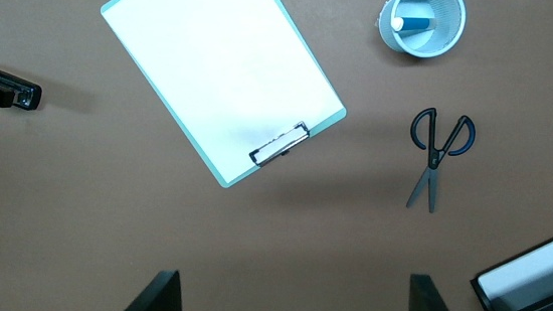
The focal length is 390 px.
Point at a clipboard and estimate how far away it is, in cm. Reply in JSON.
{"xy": [204, 24], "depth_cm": 54.6}
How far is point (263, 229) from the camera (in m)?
0.613
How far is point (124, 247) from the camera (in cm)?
61.2
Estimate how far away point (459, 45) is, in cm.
56.3
